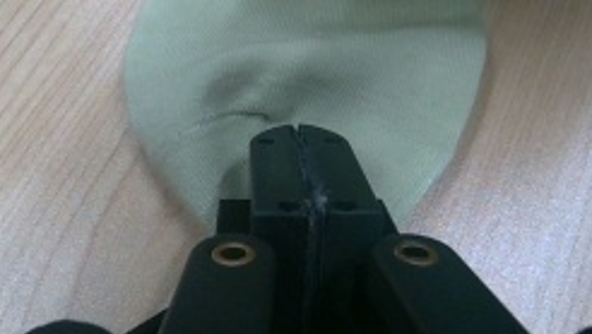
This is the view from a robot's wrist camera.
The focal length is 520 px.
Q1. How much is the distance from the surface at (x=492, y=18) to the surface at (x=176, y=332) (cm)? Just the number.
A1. 11

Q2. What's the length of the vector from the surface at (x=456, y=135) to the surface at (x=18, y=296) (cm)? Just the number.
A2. 10

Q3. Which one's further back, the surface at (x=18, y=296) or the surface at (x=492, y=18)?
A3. surface at (x=492, y=18)

